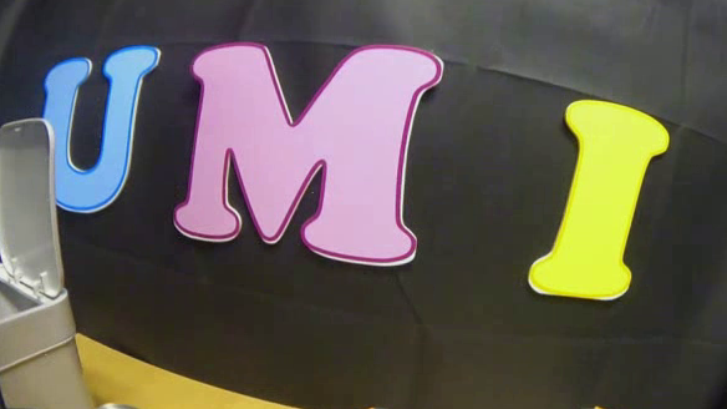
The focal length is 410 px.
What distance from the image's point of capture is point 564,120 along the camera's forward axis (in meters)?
0.445

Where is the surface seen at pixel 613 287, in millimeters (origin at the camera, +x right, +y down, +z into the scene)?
(338, 127, 452)

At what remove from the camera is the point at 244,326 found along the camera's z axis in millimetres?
558

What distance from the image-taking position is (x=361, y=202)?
0.495 m

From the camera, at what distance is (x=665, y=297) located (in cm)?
44.0

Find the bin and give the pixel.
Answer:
(31, 347)

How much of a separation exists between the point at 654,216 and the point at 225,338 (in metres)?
0.672

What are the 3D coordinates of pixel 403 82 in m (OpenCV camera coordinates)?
(0.042, -0.171, 0.471)

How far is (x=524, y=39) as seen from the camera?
44.8cm

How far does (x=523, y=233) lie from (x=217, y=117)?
0.448 meters

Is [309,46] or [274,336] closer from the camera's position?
[309,46]

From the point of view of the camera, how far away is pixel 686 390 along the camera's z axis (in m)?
0.437

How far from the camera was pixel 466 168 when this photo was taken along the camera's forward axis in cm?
47.0

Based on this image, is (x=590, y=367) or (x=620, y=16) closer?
(x=620, y=16)

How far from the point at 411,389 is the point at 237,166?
0.436 metres

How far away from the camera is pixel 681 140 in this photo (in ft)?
1.384

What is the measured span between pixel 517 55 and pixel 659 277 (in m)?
0.410
